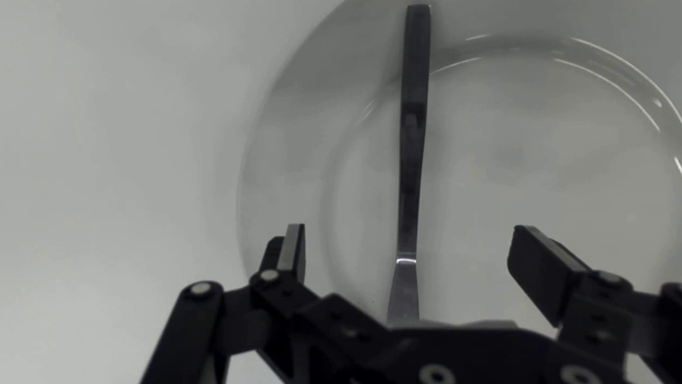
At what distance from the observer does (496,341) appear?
0.08 meters

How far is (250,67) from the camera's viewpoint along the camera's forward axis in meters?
0.20

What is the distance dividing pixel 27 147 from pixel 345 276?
0.20m

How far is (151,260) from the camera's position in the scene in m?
0.22

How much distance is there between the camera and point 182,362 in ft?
0.26

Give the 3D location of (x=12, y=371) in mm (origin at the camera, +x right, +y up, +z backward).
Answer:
(-219, -119, -245)

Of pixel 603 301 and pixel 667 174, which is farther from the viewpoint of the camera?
pixel 667 174

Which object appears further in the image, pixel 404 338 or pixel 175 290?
pixel 175 290

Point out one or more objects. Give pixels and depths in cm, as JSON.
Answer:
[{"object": "silver knife", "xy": [412, 131], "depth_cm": 18.2}, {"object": "white plate", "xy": [535, 159], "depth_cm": 18.3}]

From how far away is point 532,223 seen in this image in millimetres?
188

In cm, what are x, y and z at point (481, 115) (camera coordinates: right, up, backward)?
(6.7, 3.7, -18.3)

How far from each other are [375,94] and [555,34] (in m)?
0.08

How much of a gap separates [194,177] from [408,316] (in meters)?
0.14

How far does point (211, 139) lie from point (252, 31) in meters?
0.06

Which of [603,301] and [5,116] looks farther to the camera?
[5,116]

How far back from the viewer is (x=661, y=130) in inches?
6.91

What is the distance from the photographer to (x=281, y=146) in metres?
0.18

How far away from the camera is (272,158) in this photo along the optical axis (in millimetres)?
181
